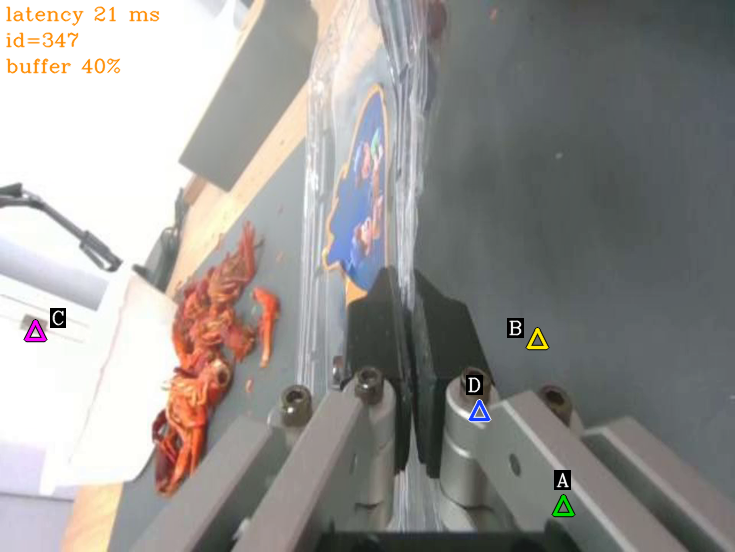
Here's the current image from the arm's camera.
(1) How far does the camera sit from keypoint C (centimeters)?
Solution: Approximately 85.7cm
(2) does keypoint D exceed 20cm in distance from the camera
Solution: No
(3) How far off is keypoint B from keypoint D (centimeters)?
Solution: Approximately 8.6cm
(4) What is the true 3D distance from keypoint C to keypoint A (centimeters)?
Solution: Approximately 113.7cm
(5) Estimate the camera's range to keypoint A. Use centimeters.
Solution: Approximately 6.2cm
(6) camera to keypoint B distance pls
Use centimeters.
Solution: Approximately 15.7cm
